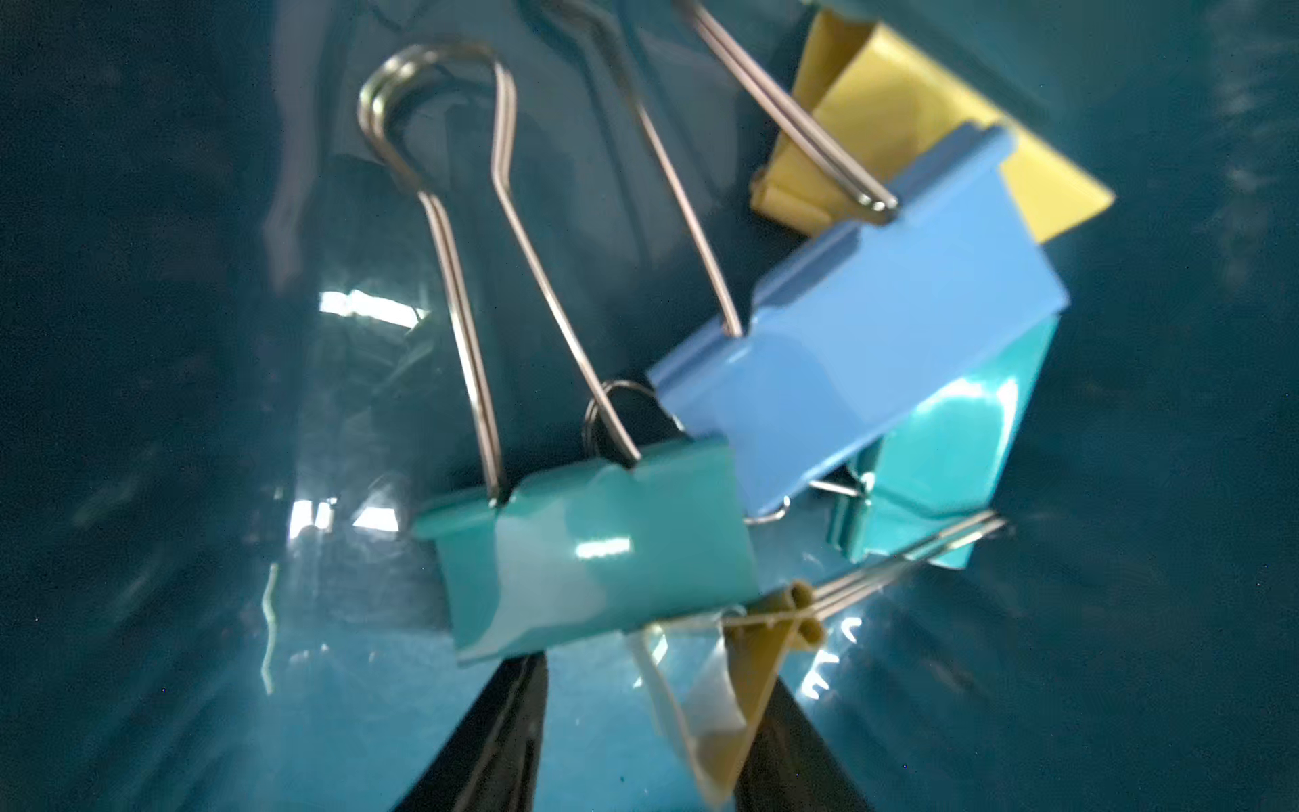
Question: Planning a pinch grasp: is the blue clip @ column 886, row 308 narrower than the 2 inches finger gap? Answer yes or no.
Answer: Yes.

